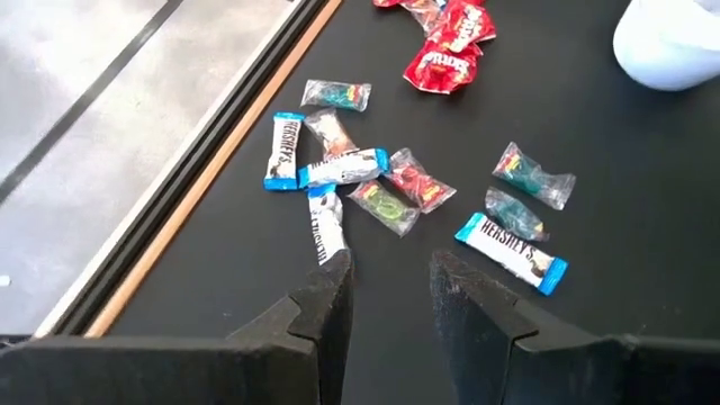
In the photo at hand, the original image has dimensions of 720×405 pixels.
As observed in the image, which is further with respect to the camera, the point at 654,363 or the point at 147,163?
the point at 147,163

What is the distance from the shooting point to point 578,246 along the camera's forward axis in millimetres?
337

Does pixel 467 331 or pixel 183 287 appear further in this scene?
pixel 183 287

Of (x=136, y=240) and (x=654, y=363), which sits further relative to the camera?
(x=136, y=240)

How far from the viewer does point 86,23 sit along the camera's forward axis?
1.774 m

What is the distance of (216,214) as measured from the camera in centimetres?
38.0

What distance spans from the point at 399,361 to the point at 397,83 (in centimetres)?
29.6

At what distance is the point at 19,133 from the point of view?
155.6 cm

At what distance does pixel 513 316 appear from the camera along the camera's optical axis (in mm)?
67

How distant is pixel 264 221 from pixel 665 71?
1.415 feet

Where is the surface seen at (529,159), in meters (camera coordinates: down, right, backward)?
(-0.046, 0.167, -0.362)

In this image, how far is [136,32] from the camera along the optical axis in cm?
171.9

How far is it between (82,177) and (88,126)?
24.5 centimetres

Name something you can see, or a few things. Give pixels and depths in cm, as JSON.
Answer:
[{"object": "blue-and-white bar", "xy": [326, 219], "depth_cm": 35.3}]

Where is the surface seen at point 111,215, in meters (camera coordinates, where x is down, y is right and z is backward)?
(0.037, -0.952, -1.372)

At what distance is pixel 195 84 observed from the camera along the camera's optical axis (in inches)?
61.66

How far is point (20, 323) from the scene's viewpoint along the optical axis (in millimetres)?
1251

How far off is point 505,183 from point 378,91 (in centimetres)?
17.5
